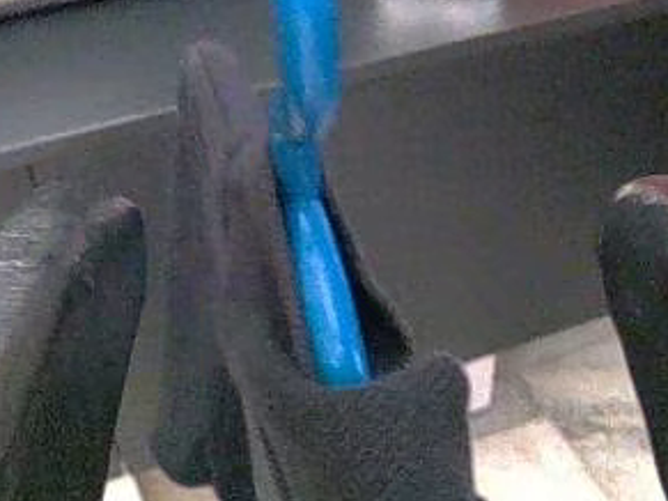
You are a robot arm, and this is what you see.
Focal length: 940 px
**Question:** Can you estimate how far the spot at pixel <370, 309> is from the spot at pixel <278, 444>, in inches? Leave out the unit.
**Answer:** 1.0

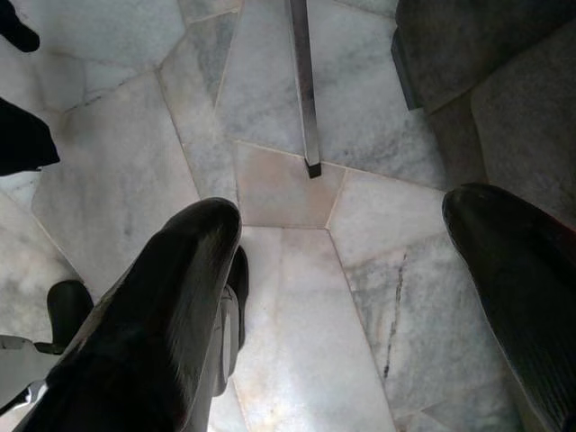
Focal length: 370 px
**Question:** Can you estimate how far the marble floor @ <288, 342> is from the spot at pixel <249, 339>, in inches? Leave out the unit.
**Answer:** 2.7

